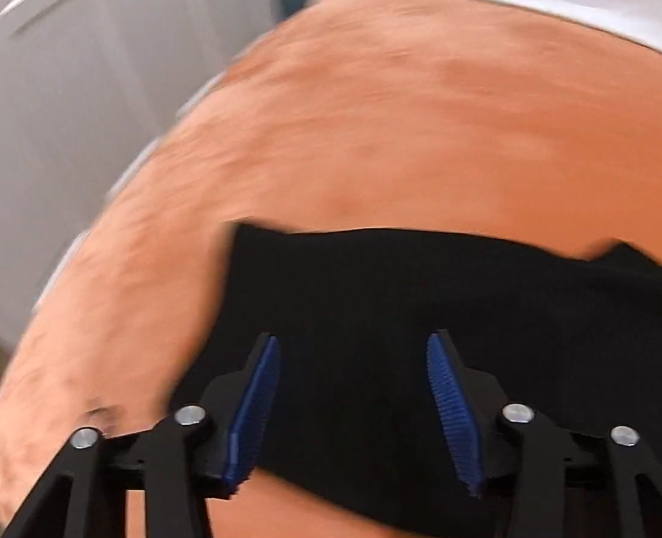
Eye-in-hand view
Q: how far between the orange bedspread at (414, 115) and pixel (192, 363)
A: Around 37.3 centimeters.
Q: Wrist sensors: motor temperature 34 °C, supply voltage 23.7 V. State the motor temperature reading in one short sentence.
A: The motor temperature is 34 °C.
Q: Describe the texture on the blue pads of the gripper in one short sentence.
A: The blue pads have a finely ridged texture.
Q: Estimate the camera's range to pixel (255, 200).
A: Pixel (255, 200) sits about 37.5 centimeters away.
Q: camera-to-pixel (559, 372) minus camera-to-pixel (204, 466)?
A: by 17.4 centimeters
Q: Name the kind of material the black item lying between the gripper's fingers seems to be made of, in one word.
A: Fabric
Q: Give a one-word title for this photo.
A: Grasping
